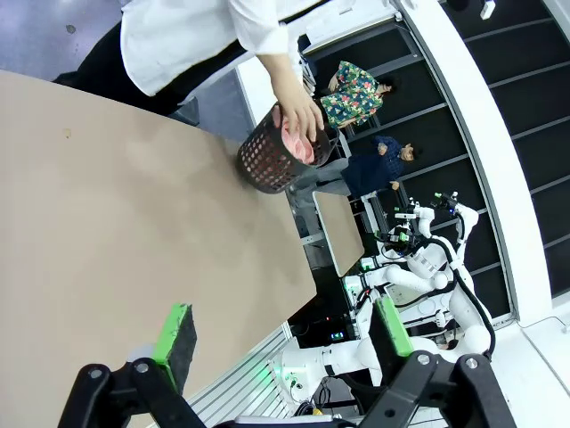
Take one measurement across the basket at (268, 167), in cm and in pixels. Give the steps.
Actual size ~ 18.5 cm
Opposite edges: (253, 131), (304, 171)
Size in the image = sqrt((304 - 253)**2 + (171 - 131)**2) = 65 px
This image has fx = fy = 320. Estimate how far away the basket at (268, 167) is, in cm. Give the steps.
Depth = focal length * actual size / size in the image = 320 * 18.5 / 65 = 91.1 cm
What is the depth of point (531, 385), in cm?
228.7
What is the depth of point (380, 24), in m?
4.44
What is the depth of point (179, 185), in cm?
70.1
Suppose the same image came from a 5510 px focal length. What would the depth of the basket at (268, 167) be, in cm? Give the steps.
Depth = focal length * actual size / size in the image = 5510 * 18.5 / 65 = 1568.2 cm
